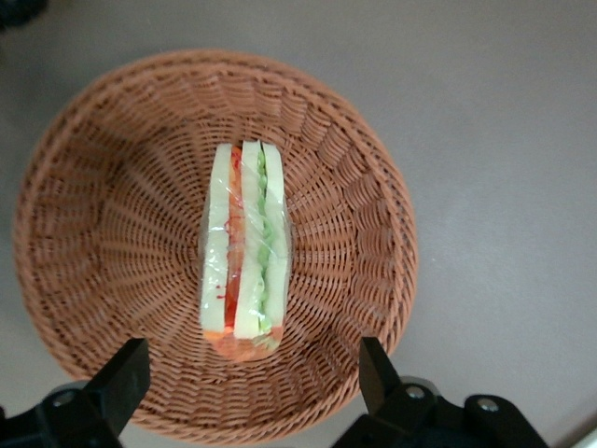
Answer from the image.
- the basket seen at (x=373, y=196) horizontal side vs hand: Right.
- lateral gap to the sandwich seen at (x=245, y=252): 0.020 metres to the left.
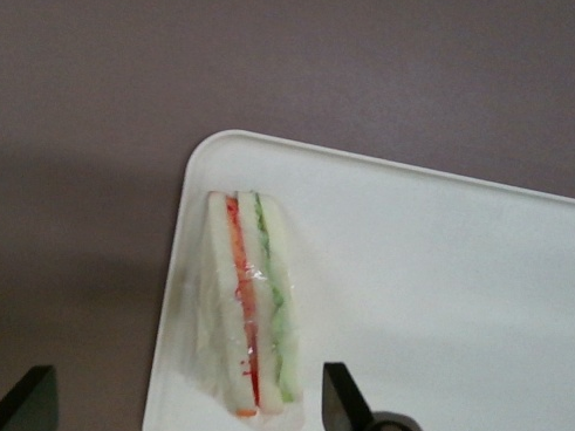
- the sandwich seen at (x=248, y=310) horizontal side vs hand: Right.
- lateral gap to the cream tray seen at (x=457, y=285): 0.172 metres to the right.
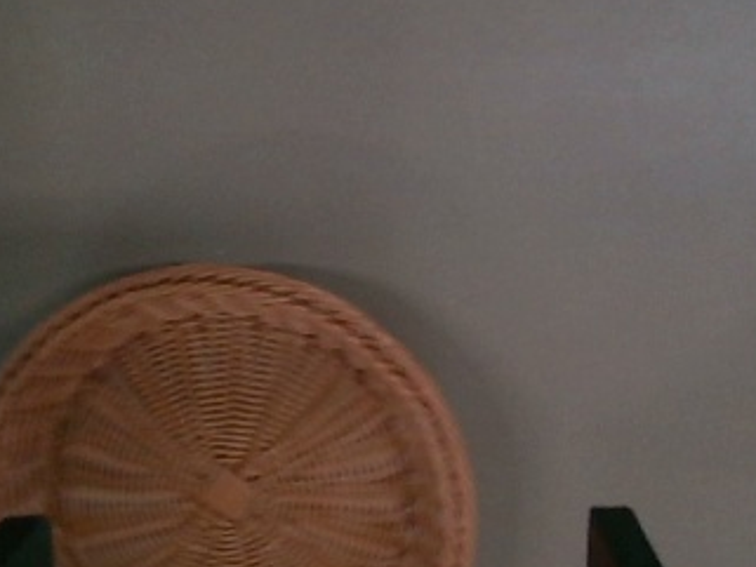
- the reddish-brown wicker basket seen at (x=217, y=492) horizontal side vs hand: Left.
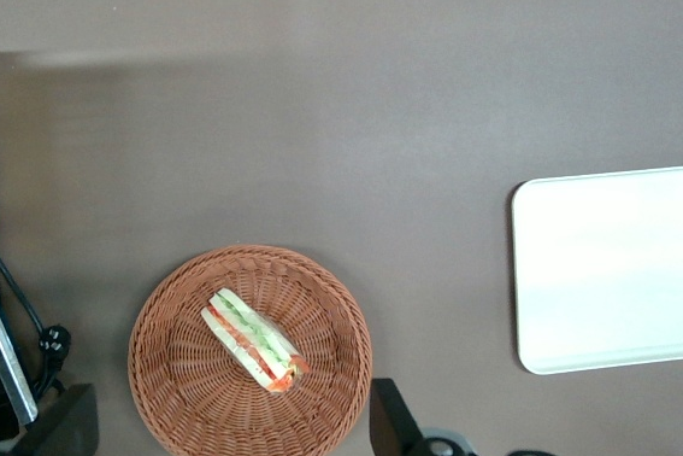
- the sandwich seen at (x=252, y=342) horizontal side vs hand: Left.
